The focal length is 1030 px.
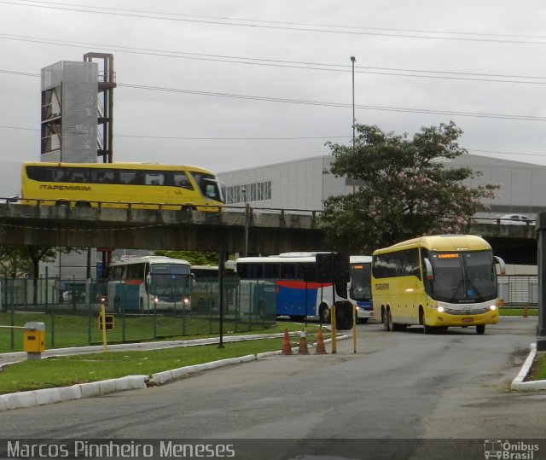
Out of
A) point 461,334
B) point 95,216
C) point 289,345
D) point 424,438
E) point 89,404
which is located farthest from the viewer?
point 95,216

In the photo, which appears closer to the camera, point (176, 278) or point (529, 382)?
point (529, 382)

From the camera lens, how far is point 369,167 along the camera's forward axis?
56906mm

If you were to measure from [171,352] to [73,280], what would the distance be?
65.5 ft

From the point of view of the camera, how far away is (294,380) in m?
18.0

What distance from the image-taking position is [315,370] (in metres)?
20.4

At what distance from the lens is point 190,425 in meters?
11.4

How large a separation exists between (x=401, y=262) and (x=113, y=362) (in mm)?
18439

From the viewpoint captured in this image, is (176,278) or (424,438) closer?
(424,438)

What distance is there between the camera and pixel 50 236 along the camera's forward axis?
57719 millimetres

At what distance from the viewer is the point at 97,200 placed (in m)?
60.7

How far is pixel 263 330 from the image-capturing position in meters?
40.0

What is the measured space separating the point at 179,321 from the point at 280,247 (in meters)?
24.1

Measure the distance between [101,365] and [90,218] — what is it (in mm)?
35011

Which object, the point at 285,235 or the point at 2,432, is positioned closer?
the point at 2,432

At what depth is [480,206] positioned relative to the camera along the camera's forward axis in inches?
2285

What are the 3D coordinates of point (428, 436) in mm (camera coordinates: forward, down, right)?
(10242, 2055, 1549)

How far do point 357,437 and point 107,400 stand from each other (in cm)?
609

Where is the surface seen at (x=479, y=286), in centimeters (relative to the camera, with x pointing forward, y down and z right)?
(3653, 200, 731)

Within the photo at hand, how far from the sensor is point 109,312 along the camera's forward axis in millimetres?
38531

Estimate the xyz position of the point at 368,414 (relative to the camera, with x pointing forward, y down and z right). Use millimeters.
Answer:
(12148, 2175, 1133)

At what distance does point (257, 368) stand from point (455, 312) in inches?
619

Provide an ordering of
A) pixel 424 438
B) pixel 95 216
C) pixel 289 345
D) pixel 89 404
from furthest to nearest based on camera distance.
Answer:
1. pixel 95 216
2. pixel 289 345
3. pixel 89 404
4. pixel 424 438
